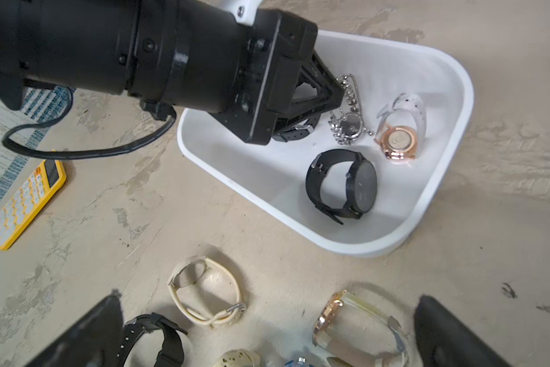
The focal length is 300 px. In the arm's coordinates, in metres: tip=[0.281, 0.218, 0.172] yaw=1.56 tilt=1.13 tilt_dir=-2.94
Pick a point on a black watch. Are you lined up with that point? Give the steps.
Black watch: at (360, 183)
Spot straight below the gripper: (361, 351)
Error right in the image ~ 0.024 m
Error up in the image ~ 0.105 m
Image right, in the arm's axes = (cos(yaw), sin(yaw)) = (cos(1.56), sin(1.56)) = (0.011, 1.000)
Image up, in the arm's axes = (-sin(yaw), cos(yaw)) = (-1.000, 0.011)
Move = error right * image right + error up * image up = 0.024 * (0.011, 1.000) + 0.105 * (-1.000, 0.011) = (-0.105, 0.025) m
New position = tip + move = (0.281, 0.218) + (-0.105, 0.025) = (0.176, 0.243) m
Distance to move = sqrt((-0.105)**2 + 0.025**2) = 0.108 m
Lined up (within 0.02 m)? 0.108 >= 0.02, so no
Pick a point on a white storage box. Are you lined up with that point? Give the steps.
White storage box: at (390, 67)
Spot straight below the gripper: (361, 351)
Error right in the image ~ 0.069 m
Error up in the image ~ 0.198 m
Image right, in the arm's axes = (cos(yaw), sin(yaw)) = (cos(1.56), sin(1.56)) = (0.011, 1.000)
Image up, in the arm's axes = (-sin(yaw), cos(yaw)) = (-1.000, 0.011)
Move = error right * image right + error up * image up = 0.069 * (0.011, 1.000) + 0.198 * (-1.000, 0.011) = (-0.197, 0.071) m
New position = tip + move = (0.281, 0.218) + (-0.197, 0.071) = (0.084, 0.289) m
Distance to move = sqrt((-0.197)**2 + 0.071**2) = 0.209 m
Lined up (within 0.02 m)? 0.209 >= 0.02, so no
